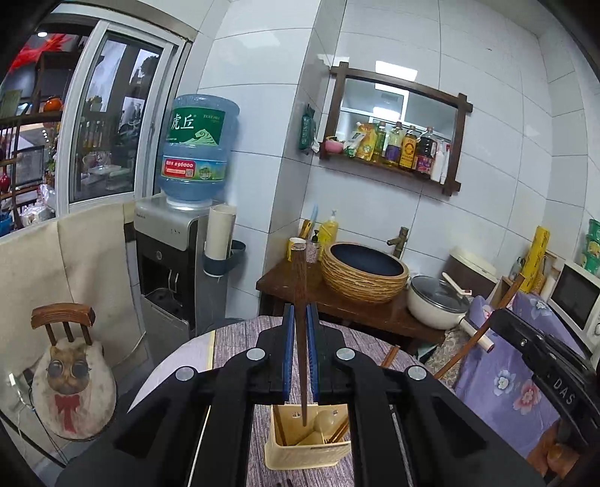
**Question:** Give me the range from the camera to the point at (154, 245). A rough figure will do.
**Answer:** 71 centimetres

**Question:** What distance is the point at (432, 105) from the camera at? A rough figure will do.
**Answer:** 86 centimetres

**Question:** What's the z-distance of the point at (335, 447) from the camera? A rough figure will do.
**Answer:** 22 centimetres

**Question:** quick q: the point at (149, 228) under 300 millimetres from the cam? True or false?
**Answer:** false

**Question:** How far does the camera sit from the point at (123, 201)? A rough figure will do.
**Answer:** 68 centimetres

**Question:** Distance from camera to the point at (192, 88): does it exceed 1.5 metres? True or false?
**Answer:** false

